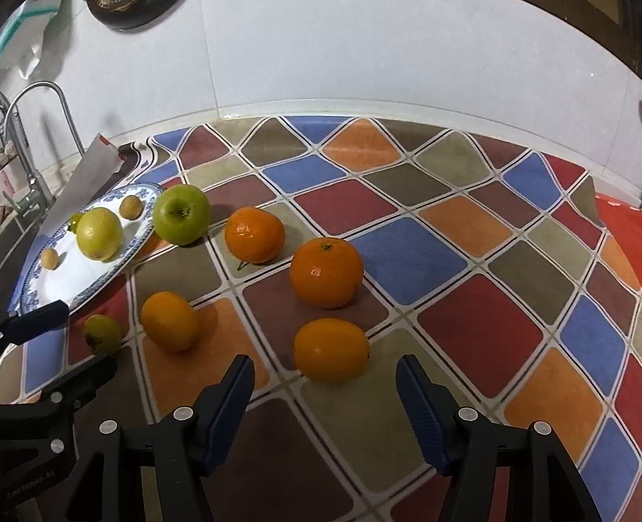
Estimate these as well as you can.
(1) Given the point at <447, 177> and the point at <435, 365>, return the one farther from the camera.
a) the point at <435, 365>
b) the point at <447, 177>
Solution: b
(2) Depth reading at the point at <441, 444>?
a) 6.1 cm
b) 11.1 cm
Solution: a
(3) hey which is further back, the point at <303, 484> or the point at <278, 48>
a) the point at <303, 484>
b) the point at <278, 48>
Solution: b
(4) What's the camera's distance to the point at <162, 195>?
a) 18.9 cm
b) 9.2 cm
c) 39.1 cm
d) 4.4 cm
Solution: a
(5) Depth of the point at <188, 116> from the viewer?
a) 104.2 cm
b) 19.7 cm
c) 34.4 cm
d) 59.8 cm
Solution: c
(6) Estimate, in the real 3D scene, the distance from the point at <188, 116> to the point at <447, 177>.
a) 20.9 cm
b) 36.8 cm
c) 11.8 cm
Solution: b
